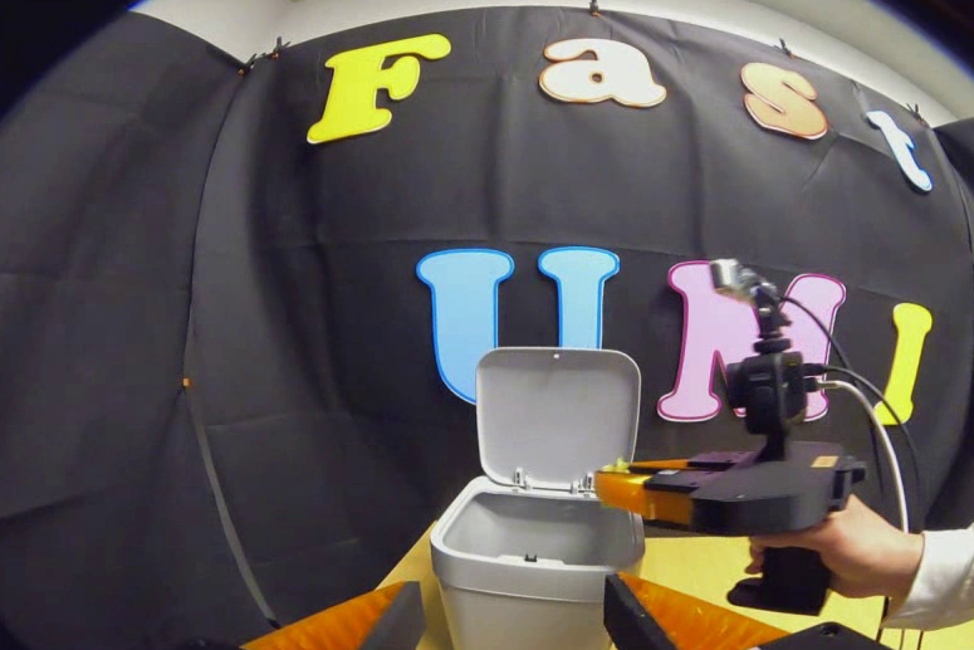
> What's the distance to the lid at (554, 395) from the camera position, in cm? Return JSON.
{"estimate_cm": 46.7}
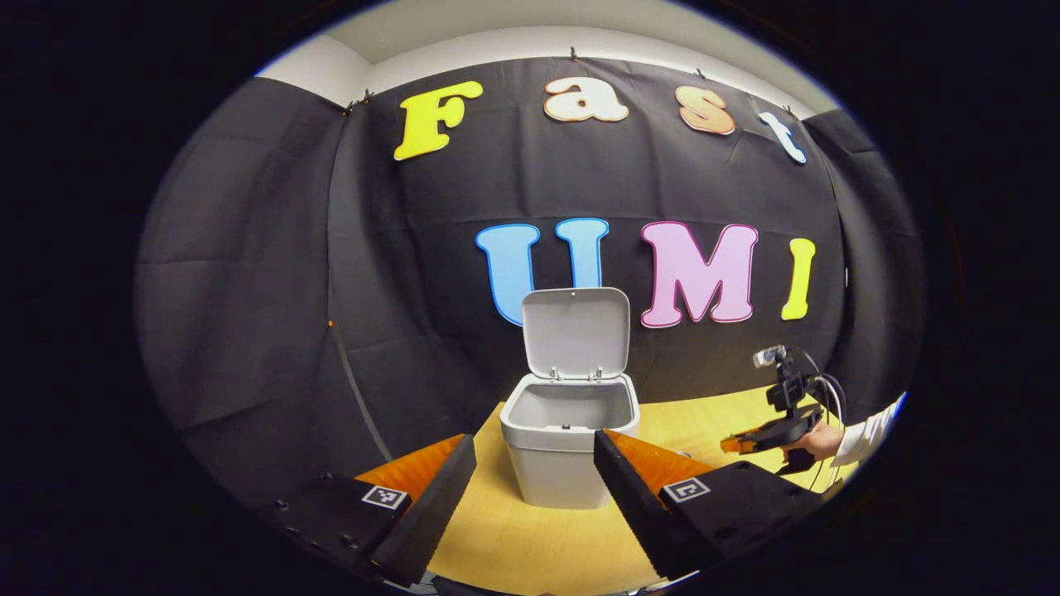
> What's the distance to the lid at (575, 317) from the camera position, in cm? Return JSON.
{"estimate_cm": 46.5}
